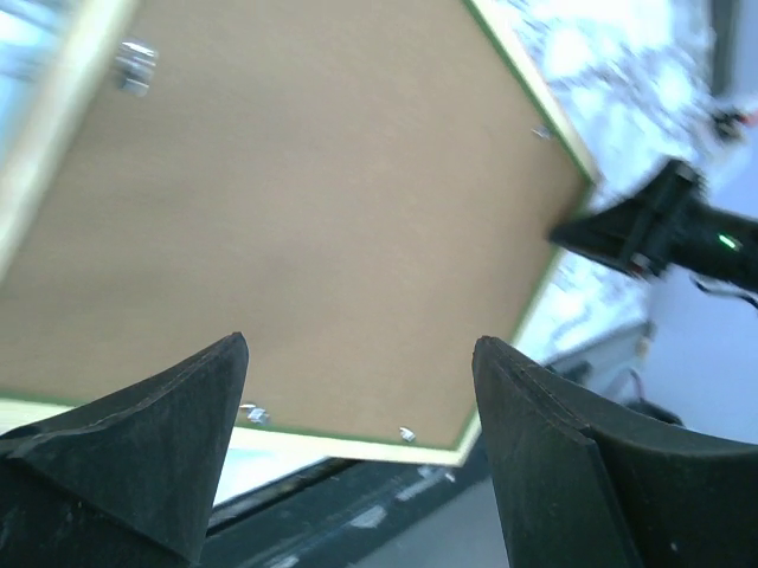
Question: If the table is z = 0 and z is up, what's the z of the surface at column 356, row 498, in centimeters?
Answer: 0.0

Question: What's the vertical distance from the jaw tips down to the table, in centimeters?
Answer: 14.6

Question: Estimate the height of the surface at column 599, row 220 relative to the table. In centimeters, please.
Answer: 5.1

